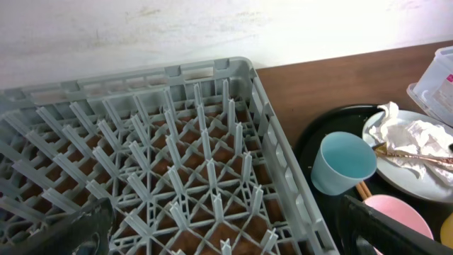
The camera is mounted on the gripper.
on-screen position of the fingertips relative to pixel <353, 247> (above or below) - Above.
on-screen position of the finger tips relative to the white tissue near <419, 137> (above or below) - Below.
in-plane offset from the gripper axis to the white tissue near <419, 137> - 0.326 m right and 0.112 m down.
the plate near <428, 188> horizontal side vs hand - Right.
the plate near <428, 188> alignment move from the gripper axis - 0.331 m right and 0.181 m down.
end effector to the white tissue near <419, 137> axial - 0.269 m.
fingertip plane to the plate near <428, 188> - 0.221 m.
